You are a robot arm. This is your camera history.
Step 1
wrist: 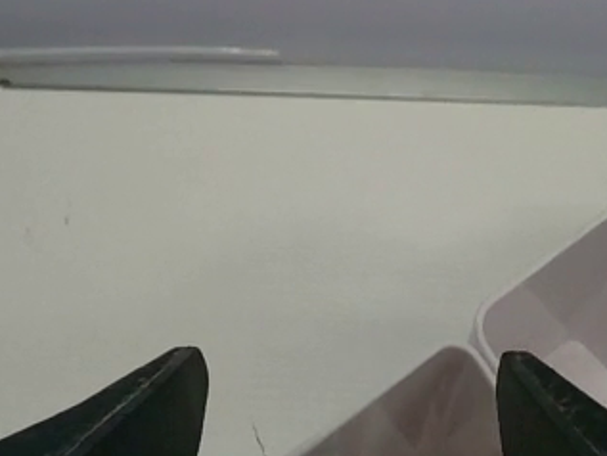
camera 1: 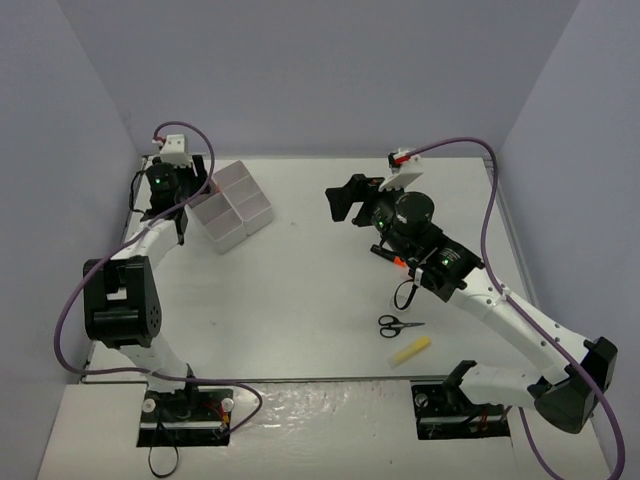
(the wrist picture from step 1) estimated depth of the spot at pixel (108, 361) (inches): 13.5
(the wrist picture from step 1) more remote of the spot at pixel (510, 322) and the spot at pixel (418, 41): spot at pixel (418, 41)
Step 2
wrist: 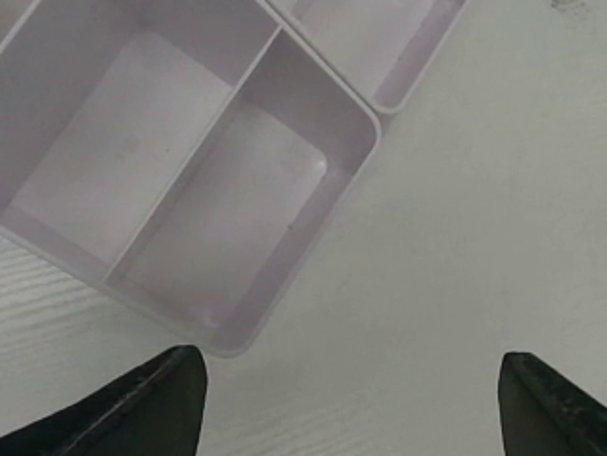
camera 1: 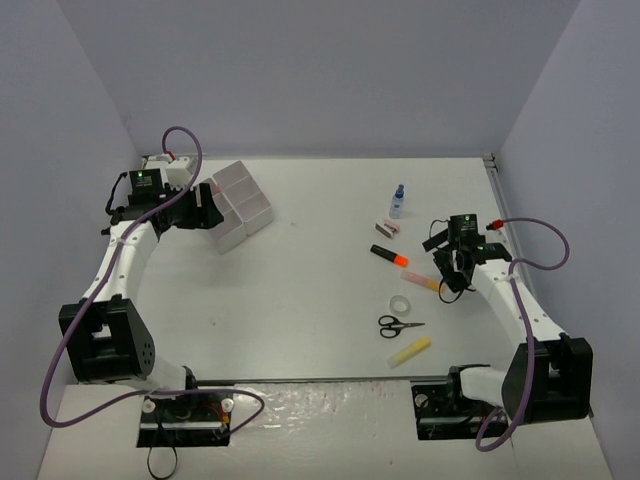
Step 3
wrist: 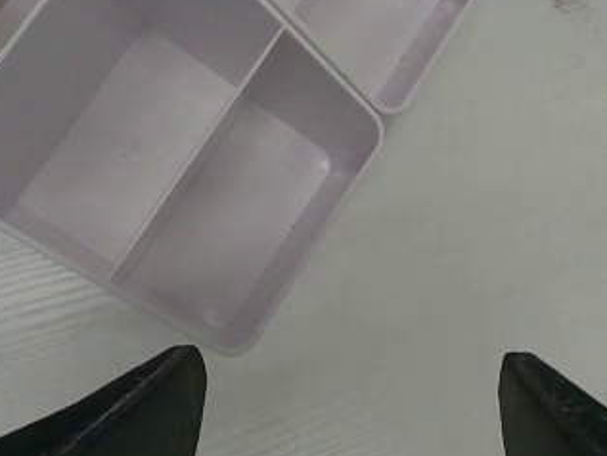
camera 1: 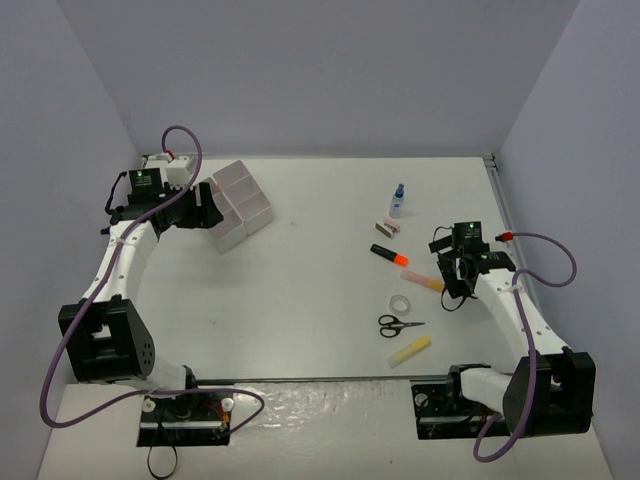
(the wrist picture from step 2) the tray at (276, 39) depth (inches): 9.3
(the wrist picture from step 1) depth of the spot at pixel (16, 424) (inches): 13.1
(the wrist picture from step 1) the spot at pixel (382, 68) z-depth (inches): 16.9
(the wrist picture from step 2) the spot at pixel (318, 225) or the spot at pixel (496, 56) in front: spot at pixel (318, 225)
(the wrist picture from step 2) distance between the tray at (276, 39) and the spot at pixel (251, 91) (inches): 2.5
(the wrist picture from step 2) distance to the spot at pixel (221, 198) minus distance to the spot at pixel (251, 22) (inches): 2.9
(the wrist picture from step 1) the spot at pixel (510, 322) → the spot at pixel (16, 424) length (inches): 8.9
